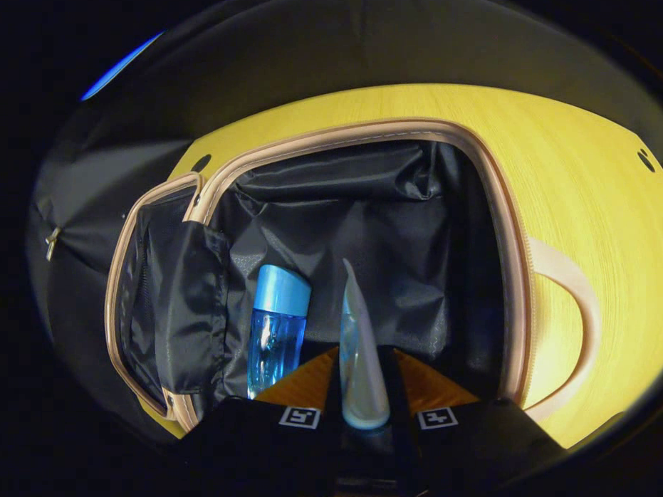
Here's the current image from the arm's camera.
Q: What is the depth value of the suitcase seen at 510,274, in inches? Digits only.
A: 3.2
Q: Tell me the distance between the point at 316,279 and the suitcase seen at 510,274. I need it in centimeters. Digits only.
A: 15.1
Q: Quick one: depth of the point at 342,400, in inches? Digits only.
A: 3.0
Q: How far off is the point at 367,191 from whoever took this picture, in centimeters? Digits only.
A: 18.8
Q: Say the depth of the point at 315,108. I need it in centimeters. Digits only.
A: 32.7
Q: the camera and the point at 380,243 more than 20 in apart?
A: no
